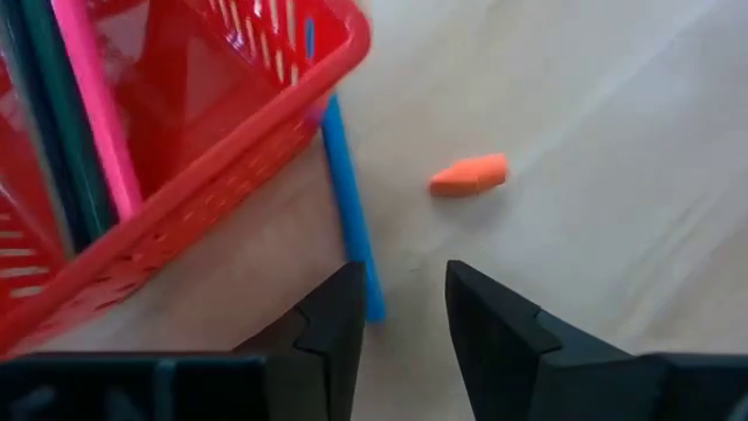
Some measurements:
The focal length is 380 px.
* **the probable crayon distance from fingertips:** 41 millimeters
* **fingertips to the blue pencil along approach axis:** 21 millimeters
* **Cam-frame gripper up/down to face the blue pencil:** up
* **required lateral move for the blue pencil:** left
